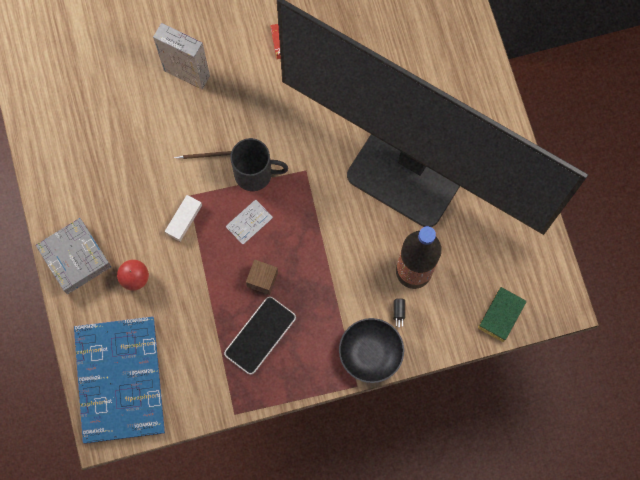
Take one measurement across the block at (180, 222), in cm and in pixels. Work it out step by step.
True size ≈ 9.2 cm
Edge pixels: (172, 236), (195, 199)
Size in pixels = √((195 - 172)² + (236 - 199)²) = 44 px
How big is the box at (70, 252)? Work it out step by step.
True size ≈ 12.3 cm
Edge pixels: (57, 231), (88, 280)
Size in pixels = √((88 - 57)² + (280 - 231)²) = 58 px
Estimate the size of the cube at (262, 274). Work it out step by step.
True size ≈ 5.7 cm
Edge pixels: (257, 290), (266, 264)
Size in pixels = √((266 - 257)² + (290 - 264)²) = 28 px
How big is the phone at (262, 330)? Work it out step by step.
True size ≈ 15.1 cm
Edge pixels: (237, 364), (282, 306)
Size in pixels = √((282 - 237)² + (364 - 306)²) = 73 px
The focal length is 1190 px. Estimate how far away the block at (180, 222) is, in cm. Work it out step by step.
Distance = focal length × true size / size in pixels = 1190 × 9.2 / 44 = 248.8 cm
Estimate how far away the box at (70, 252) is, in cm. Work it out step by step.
Distance = focal length × true size / size in pixels = 1190 × 12.3 / 58 = 252.4 cm
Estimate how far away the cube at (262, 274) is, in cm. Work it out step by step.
Distance = focal length × true size / size in pixels = 1190 × 5.7 / 28 = 242.2 cm
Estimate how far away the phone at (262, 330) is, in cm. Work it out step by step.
Distance = focal length × true size / size in pixels = 1190 × 15.1 / 73 = 246.2 cm
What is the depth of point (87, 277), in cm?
242.5
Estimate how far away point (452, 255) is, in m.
2.471
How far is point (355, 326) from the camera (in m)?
2.404
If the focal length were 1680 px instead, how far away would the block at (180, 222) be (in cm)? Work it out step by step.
Distance = focal length × true size / size in pixels = 1680 × 9.2 / 44 = 351.3 cm
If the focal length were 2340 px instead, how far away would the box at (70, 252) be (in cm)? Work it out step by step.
Distance = focal length × true size / size in pixels = 2340 × 12.3 / 58 = 496.2 cm
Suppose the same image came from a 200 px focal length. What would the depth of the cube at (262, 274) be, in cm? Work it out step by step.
Distance = focal length × true size / size in pixels = 200 × 5.7 / 28 = 40.7 cm
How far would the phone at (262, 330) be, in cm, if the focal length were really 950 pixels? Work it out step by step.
Distance = focal length × true size / size in pixels = 950 × 15.1 / 73 = 196.5 cm
